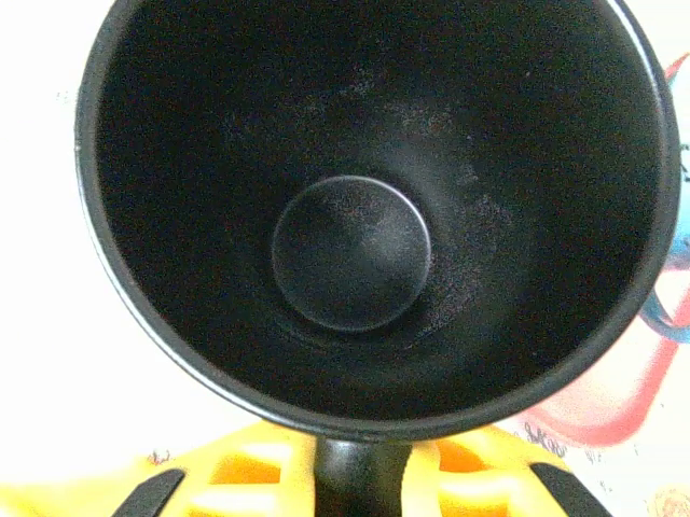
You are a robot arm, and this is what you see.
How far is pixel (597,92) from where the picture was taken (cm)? about 7.3cm
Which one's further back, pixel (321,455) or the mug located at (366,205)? the mug located at (366,205)
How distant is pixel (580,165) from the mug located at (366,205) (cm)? about 6.6cm
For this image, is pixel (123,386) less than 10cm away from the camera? no
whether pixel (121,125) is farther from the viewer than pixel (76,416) no
